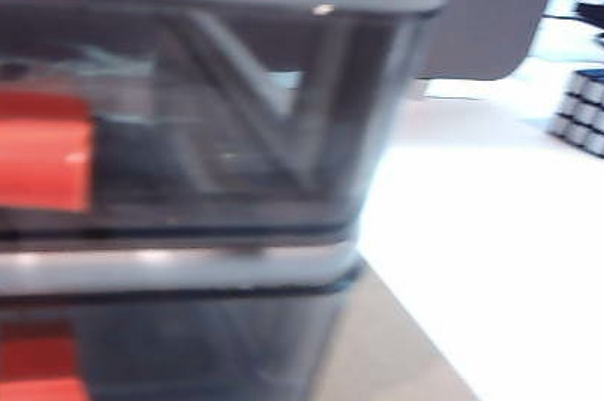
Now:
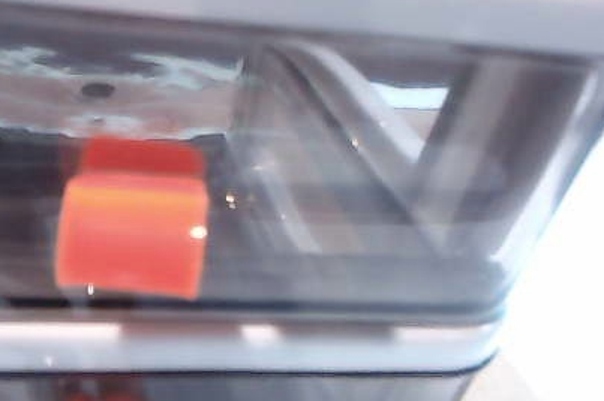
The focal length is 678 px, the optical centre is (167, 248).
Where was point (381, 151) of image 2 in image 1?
[250, 101]
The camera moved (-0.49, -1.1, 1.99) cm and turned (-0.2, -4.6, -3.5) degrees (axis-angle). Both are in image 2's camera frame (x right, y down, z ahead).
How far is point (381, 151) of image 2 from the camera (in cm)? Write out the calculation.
Same point in image 1: (250, 101)
Lens distortion: small
With the camera's turn undone = (250, 101) rotated by (0.2, 4.6, 3.5) degrees = (315, 104)
Parallax in x = 315 - 381 = -66 px
Pixels from centre = 315 - 167 = 148 px
Depth = (focal length * move right - pixels from centre * move ahead) / parallax = (678 * (-0.49) - 148 * 1.99) / (-66) = (-332.22 - 294.52) / (-66) = -626.74 / (-66) = 9.5 cm
